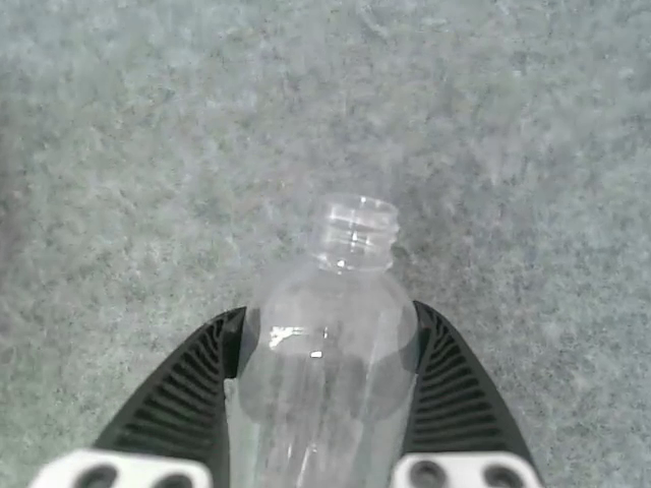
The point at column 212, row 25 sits 236 mm from the camera.
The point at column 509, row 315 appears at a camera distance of 197 mm.
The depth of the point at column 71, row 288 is 204 mm.
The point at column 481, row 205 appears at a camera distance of 209 mm.
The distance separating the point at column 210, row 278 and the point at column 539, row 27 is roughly 200 mm.
